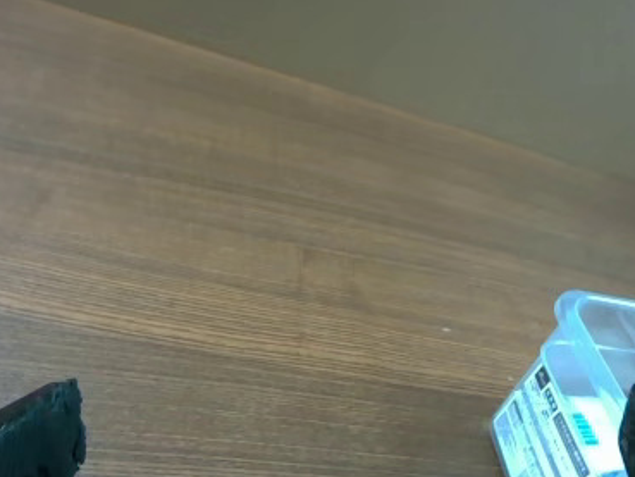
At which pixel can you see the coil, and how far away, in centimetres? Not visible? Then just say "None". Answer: None
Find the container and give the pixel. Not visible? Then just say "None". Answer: <582, 315>
